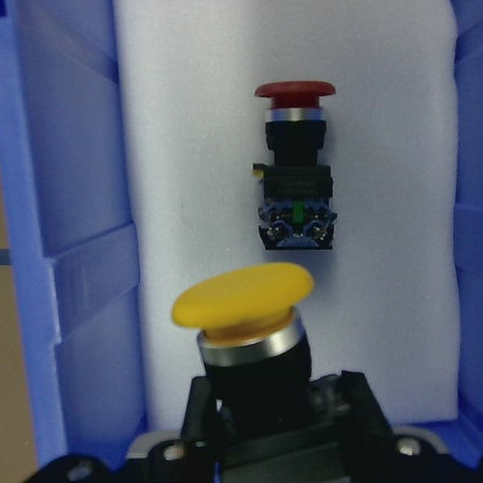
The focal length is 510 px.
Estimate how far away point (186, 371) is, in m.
0.280
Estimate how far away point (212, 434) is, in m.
0.125
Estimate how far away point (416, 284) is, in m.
0.271
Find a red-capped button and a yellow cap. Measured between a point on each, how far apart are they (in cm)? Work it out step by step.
Red-capped button: pixel (287, 95), depth ≈ 23.4 cm
Yellow cap: pixel (245, 303), depth ≈ 13.8 cm
Offset across the image ≈ 8.2 cm
Depth offset = 23.4 - 13.8 = 9.6 cm
Distance = sqrt(offset across the image^2 + depth offset^2) = sqrt(8.2^2 + 9.6^2) = 12.6 cm
